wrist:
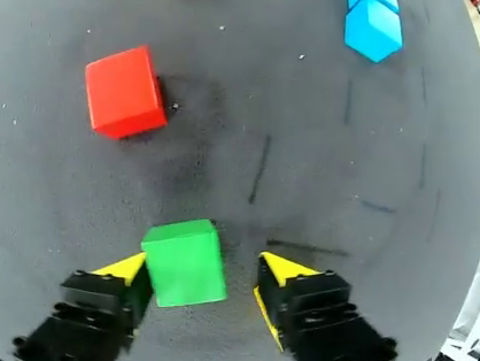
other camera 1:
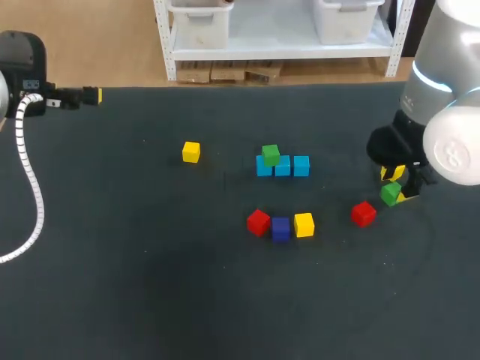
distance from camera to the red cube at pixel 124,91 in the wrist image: 8.3 cm.
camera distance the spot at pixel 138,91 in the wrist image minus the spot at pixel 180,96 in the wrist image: -3.3 cm.
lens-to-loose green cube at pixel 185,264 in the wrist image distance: 8.9 cm.
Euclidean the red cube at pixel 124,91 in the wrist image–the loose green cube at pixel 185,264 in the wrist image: 7.2 cm.
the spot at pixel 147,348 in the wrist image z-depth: 11.5 cm.
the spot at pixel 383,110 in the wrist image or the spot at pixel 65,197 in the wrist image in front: The spot at pixel 65,197 in the wrist image.
